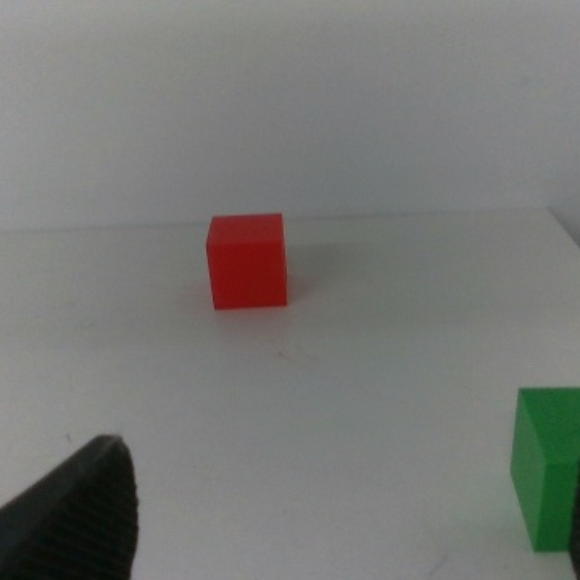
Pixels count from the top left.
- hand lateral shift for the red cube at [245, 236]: 5.7 cm to the left
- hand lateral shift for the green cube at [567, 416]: 9.9 cm to the right
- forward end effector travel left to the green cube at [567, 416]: 17.2 cm
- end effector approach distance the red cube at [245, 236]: 37.9 cm
